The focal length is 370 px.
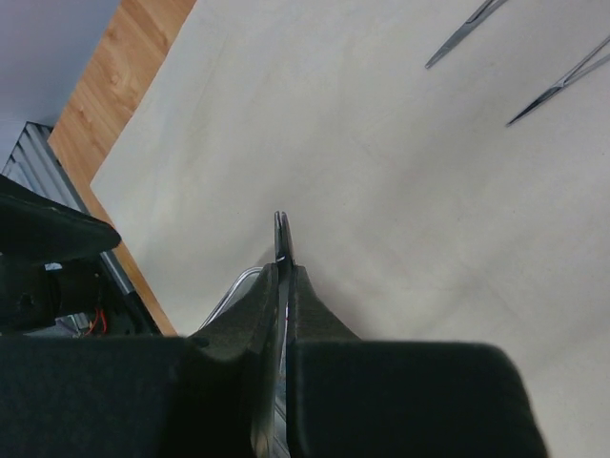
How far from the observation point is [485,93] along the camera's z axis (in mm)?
288

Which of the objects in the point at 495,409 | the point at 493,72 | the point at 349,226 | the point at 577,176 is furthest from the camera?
the point at 349,226

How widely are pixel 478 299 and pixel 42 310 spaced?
450mm

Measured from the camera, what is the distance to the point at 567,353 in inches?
10.39

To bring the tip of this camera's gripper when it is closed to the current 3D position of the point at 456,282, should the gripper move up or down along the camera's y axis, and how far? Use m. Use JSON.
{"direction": "down", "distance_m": 0.026}

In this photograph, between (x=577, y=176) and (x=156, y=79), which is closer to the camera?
(x=577, y=176)

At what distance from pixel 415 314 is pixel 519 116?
0.175m

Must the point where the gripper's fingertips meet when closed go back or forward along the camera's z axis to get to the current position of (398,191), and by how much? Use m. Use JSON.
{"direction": "forward", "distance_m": 0.171}

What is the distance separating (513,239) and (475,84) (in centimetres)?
12.5

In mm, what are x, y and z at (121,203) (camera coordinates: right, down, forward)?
(-241, -30, 491)

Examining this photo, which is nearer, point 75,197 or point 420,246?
point 420,246

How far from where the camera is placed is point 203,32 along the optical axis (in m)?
0.421

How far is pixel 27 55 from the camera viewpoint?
53.4 cm

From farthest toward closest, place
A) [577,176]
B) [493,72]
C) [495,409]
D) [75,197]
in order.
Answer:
[75,197] → [493,72] → [577,176] → [495,409]

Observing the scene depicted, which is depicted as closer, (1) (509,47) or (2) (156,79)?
(1) (509,47)

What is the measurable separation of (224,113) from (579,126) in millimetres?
324

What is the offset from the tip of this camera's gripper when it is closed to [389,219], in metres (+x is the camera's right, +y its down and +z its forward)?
(0.083, -0.025, 0.175)

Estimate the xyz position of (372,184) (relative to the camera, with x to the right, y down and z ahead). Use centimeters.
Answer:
(6.2, -3.7, 33.2)

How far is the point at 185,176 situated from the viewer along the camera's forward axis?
43.7 centimetres

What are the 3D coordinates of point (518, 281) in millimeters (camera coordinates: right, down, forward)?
(163, 42, 278)

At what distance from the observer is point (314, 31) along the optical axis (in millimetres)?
358

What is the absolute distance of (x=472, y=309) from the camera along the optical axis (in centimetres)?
29.3

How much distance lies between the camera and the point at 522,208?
0.907ft

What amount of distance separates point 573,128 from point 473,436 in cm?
30.7

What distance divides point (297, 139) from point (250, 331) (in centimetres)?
30.5

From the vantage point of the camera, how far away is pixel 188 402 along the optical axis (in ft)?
0.115

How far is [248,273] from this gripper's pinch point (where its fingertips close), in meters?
0.240
